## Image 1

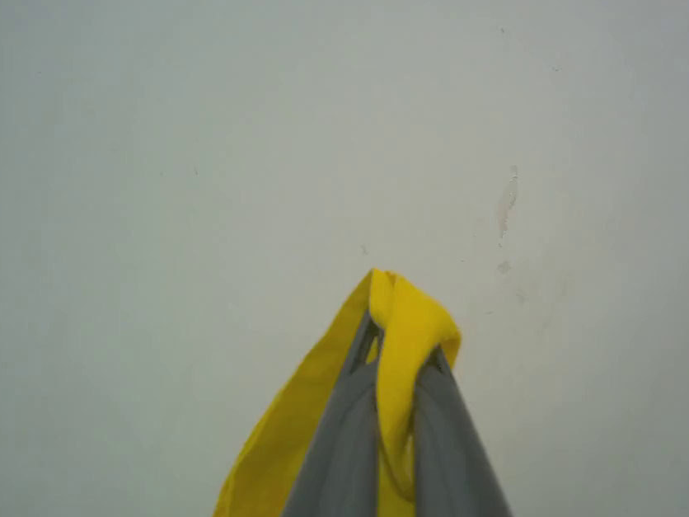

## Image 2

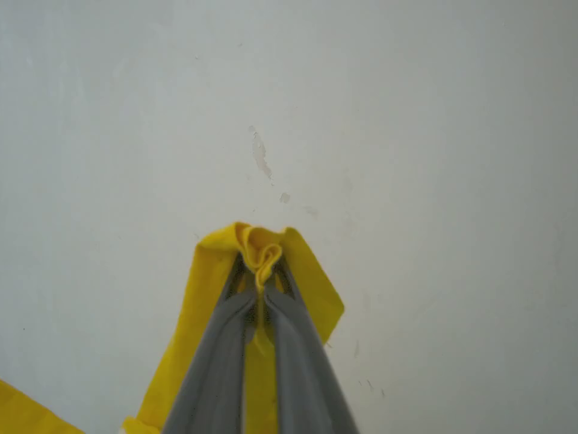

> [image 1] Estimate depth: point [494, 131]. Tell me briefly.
Point [494, 131] sits 46.8 cm from the camera.
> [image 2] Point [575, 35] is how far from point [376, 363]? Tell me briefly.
The real-world distance between point [376, 363] and point [575, 35] is approximately 45.2 cm.
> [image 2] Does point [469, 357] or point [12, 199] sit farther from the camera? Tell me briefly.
Measured from the camera, the farther of point [469, 357] and point [12, 199] is point [12, 199].
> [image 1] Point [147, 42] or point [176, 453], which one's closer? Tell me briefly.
Point [176, 453] and point [147, 42] differ in depth, and the closer of them is point [147, 42].
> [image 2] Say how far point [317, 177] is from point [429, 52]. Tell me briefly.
In the real scene, point [317, 177] and point [429, 52] are separated by 20.4 cm, point to point.
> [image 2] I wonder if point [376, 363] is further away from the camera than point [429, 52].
yes
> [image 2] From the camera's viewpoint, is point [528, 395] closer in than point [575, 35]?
no
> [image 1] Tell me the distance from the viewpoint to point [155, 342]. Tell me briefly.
Looking through the camera, point [155, 342] is about 47.6 cm away.
